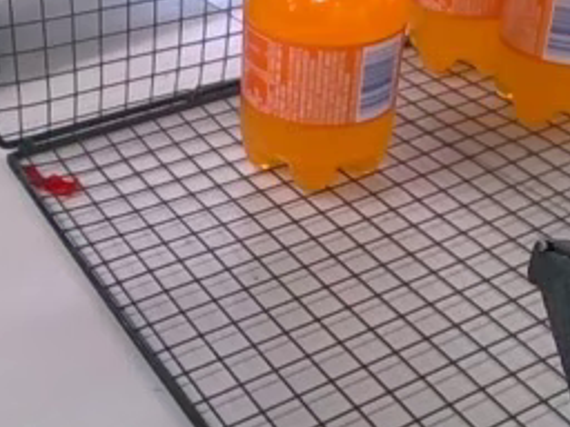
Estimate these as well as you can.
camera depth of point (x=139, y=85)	43 cm
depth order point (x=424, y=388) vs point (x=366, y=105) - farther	point (x=366, y=105)
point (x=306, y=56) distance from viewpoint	32 cm
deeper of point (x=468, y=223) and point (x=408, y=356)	point (x=468, y=223)
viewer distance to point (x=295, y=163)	35 cm
